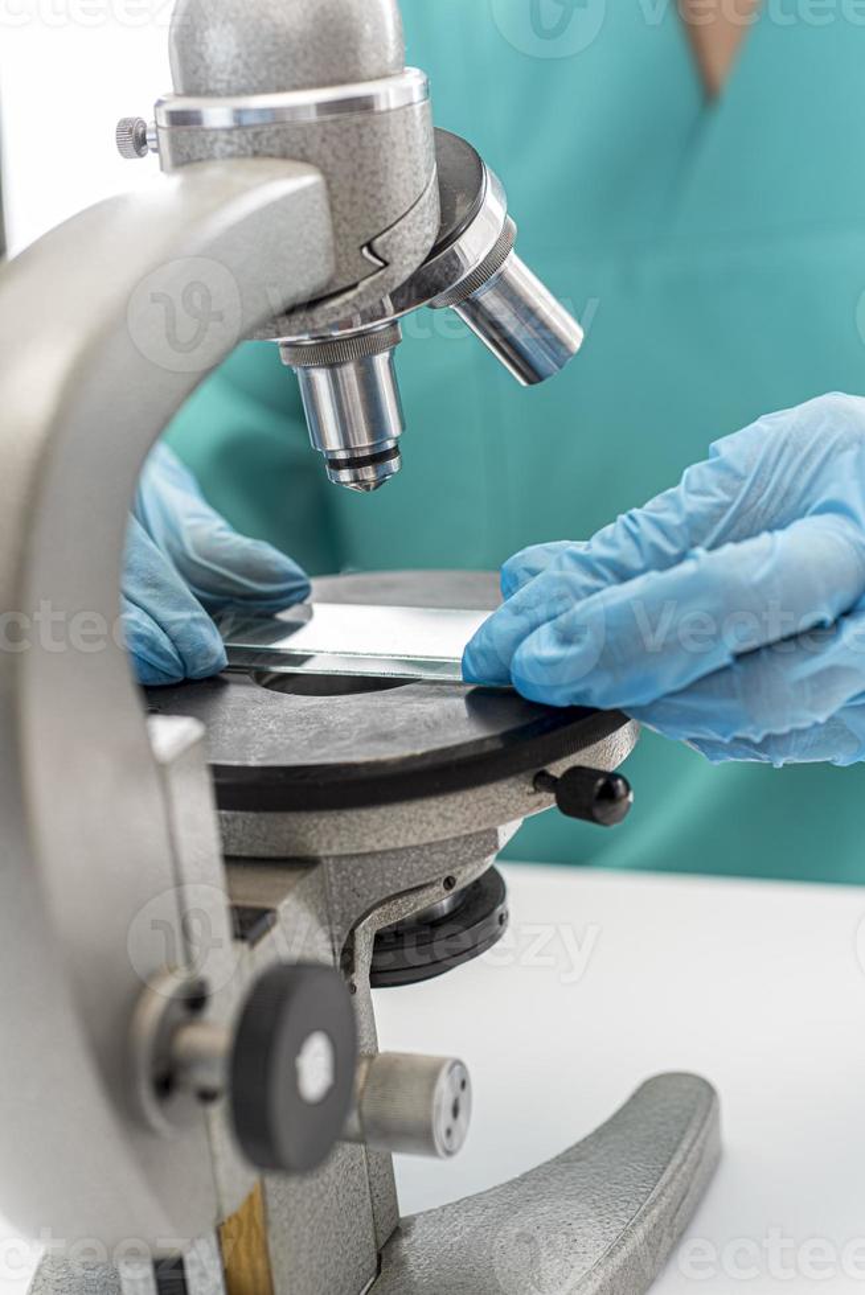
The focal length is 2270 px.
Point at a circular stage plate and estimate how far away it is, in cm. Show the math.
Pixel: (373, 719)
Edge pixels: (151, 711), (623, 715)
Size in the image = sqrt((623 - 151)^2 + (715 - 711)^2) = 472 px
Actual size: about 10.6 cm
Depth = focal length * actual size / size in the image = 2270 * 10.6 / 472 = 51.0 cm
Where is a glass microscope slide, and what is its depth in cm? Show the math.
Pixel: (355, 642)
Edge pixels: (225, 640), (468, 640)
Size in the image = 468 - 225 = 243 px
Actual size: about 6.3 cm
Depth = focal length * actual size / size in the image = 2270 * 6.3 / 243 = 58.9 cm
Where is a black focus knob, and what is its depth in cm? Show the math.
Pixel: (294, 1067)
Edge pixels: (283, 1172), (304, 963)
Size in the image = sqrt((304 - 283)^2 + (1172 - 963)^2) = 210 px
Actual size: about 3.7 cm
Depth = focal length * actual size / size in the image = 2270 * 3.7 / 210 = 40.0 cm
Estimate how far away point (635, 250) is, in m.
0.752
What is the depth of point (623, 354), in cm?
75.8
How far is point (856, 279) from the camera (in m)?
0.728
